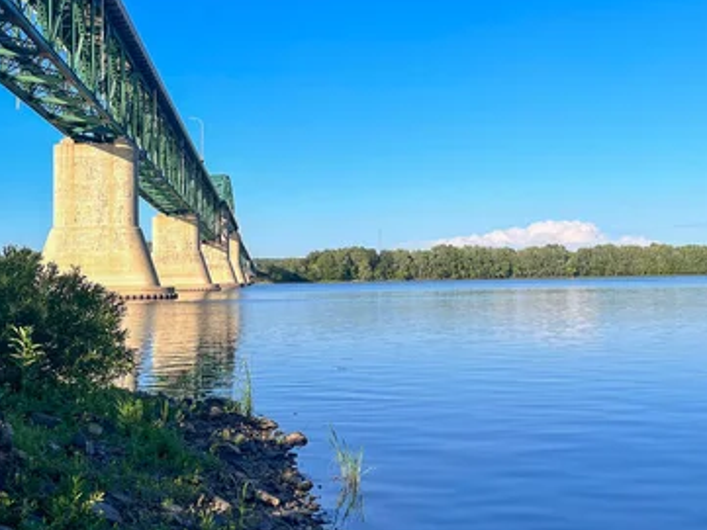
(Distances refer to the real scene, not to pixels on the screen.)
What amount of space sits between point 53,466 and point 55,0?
59690mm

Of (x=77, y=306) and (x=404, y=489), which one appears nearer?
(x=404, y=489)

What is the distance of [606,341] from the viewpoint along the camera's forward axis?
3669cm

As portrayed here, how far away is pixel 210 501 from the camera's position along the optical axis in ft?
35.4

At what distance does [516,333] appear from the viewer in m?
41.9

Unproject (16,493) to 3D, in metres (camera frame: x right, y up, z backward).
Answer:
(-3.38, -2.29, -8.72)

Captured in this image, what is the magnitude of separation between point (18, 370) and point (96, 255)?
63.0m

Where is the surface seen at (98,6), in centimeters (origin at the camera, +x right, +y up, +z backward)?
(-1912, 1943, -6279)

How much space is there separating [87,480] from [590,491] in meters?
7.18

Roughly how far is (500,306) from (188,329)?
101 ft

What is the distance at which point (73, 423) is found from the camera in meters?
12.7

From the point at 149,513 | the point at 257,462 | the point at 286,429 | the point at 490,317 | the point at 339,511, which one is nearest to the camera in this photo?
the point at 149,513

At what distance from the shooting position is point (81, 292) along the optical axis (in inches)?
658

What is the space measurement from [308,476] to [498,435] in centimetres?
462

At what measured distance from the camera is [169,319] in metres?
58.5

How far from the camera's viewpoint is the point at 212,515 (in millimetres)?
10121

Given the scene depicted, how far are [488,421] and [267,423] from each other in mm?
4807

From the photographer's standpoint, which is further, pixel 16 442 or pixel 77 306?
pixel 77 306

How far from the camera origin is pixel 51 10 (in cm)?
5279

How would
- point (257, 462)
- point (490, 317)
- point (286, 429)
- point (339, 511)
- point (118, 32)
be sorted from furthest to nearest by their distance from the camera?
point (118, 32)
point (490, 317)
point (286, 429)
point (257, 462)
point (339, 511)

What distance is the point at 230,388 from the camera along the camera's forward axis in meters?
24.6

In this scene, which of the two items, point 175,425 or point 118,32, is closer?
point 175,425

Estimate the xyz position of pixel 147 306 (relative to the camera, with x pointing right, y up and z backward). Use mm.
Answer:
(-19108, -3757, -79436)
